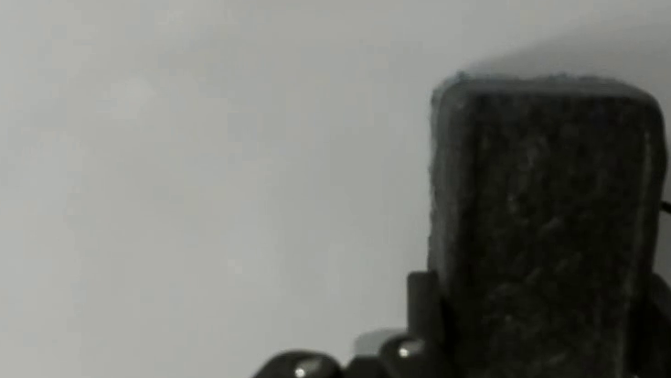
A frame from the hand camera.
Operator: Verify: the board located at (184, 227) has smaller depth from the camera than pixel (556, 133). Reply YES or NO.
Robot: NO
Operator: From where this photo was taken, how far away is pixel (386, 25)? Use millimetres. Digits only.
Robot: 179
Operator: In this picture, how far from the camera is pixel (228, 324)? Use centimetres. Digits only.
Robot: 20.5
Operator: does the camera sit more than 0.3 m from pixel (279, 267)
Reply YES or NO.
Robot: NO
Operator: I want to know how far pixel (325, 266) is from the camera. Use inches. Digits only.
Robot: 7.8
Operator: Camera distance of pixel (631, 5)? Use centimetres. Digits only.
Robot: 17.1
